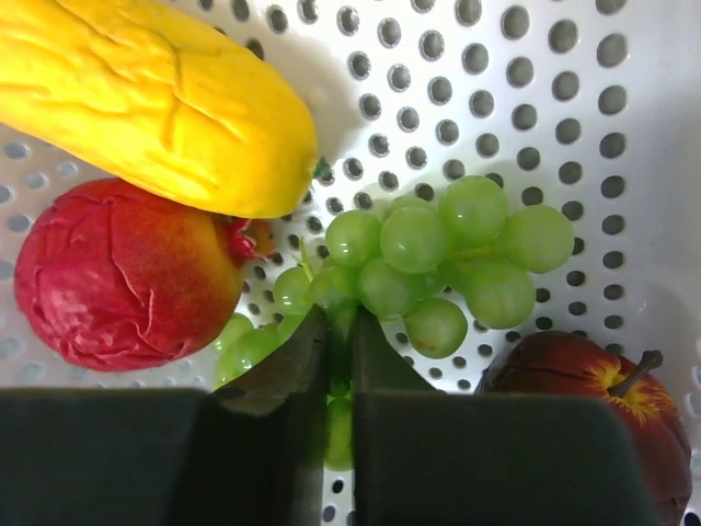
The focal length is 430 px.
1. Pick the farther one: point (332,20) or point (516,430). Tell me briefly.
Point (332,20) is further.
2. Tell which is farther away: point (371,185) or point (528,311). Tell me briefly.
Point (371,185) lies farther out.
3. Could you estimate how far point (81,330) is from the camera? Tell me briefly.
The camera is 4.9 inches from point (81,330).
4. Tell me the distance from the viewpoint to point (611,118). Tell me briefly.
Point (611,118) sits about 4.4 inches away.
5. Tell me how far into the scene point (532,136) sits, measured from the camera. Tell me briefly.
The camera is 4.7 inches from point (532,136).
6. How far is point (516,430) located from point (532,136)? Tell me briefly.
roughly 4.2 inches
